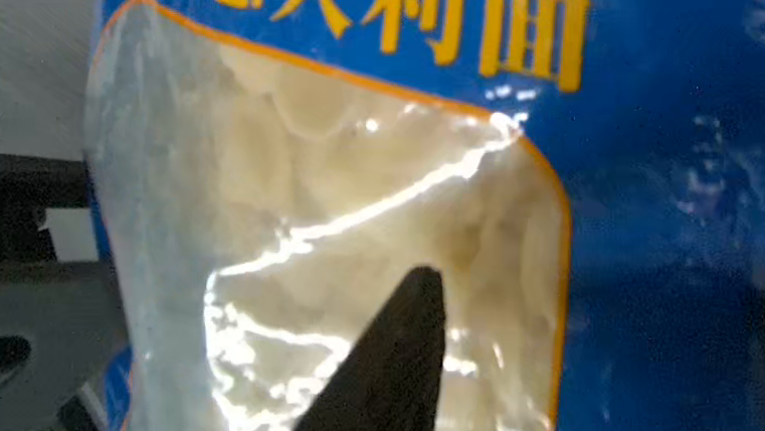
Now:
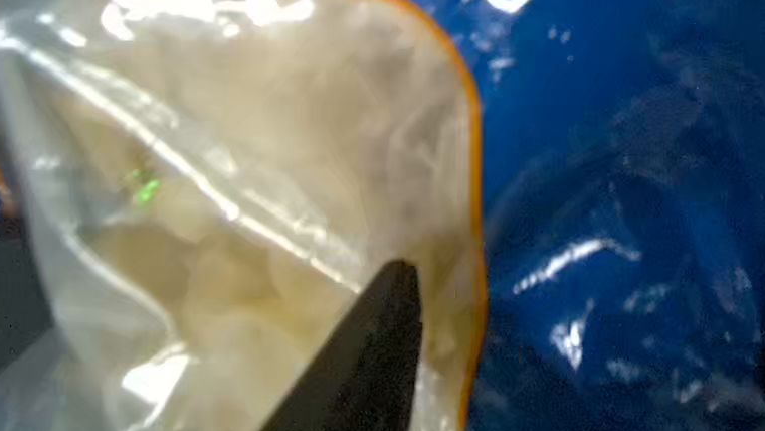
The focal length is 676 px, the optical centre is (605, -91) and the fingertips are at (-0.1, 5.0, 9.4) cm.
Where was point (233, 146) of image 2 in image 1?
[352, 228]
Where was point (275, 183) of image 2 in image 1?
[382, 261]
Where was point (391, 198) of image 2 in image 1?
[479, 279]
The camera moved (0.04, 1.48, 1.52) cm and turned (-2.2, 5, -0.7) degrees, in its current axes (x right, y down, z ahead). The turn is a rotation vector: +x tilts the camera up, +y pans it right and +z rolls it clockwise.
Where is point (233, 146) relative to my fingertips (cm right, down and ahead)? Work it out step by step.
In image 1: (352, 228)
Lens distortion: small, but non-square pixels can throw off triangulation
Depth ~ 9.5 cm
Right of the camera ~ -5.2 cm
Down from the camera ~ 3.1 cm
From the fingertips = (right, down, depth) - fingertips = (-5.2, 3.1, 9.5) - (-0.1, 5.0, 9.4) = (-5.1, -1.9, 0.1) cm
Would the fingertips close on that exact spot? no
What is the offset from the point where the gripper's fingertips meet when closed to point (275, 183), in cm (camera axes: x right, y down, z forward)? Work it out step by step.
In image 1: (382, 261)
Lens distortion: small, but non-square pixels can throw off triangulation
Depth ~ 9.4 cm
Right of the camera ~ -4.6 cm
Down from the camera ~ 3.6 cm
From the fingertips = (right, down, depth) - fingertips = (-4.6, 3.6, 9.4) - (-0.1, 5.0, 9.4) = (-4.5, -1.4, 0.0) cm
Would the fingertips close on that exact spot? maybe
